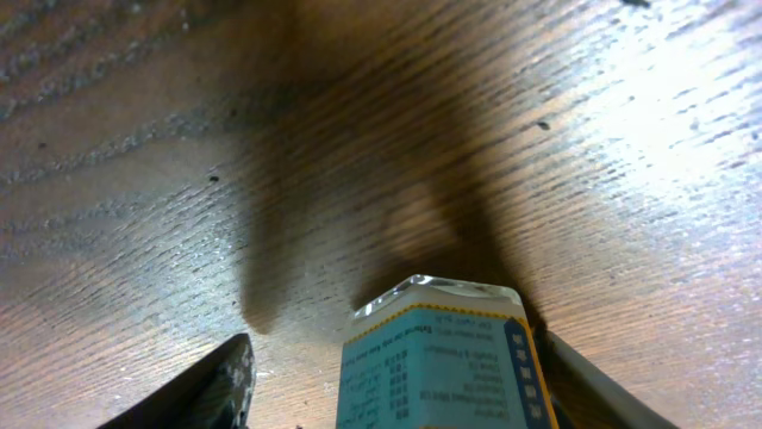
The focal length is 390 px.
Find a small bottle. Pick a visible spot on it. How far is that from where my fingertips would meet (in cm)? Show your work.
Where the fingertips would meet: at (376, 355), depth: about 9.5 cm
Small bottle: at (441, 367), depth: about 6.5 cm
Ahead = object depth - fingertip depth = 6.5 - 9.5 = -3.0 cm
Right of the fingertips: about 1.1 cm
Down from the fingertips: about -0.9 cm
Straight-line distance = sqrt(ahead^2 + right^2 + down^2) = sqrt((-3.0)^2 + 1.1^2 + (-0.9)^2) = 3.3 cm
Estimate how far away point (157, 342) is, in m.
0.103
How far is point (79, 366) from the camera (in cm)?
11.4
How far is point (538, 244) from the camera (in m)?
0.075
